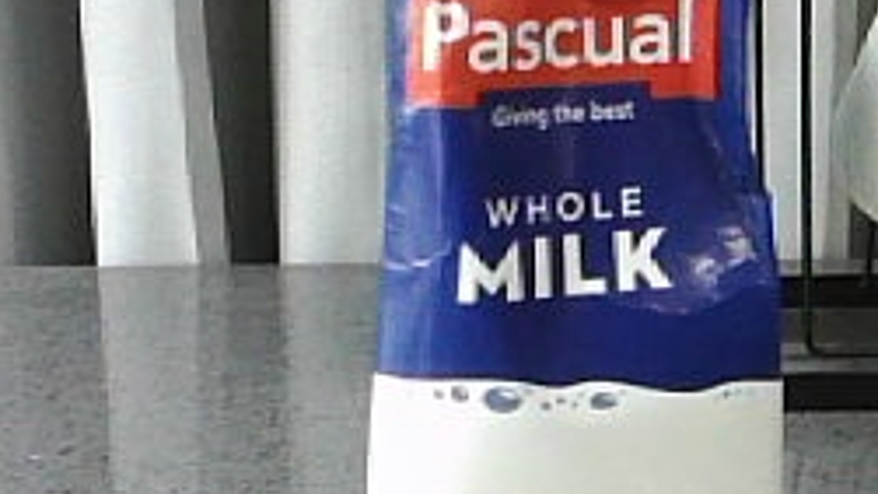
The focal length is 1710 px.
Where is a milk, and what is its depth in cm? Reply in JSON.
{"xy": [575, 359], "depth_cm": 27.4}
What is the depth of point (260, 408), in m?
0.59
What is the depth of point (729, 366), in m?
0.28
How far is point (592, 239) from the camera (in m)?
0.27
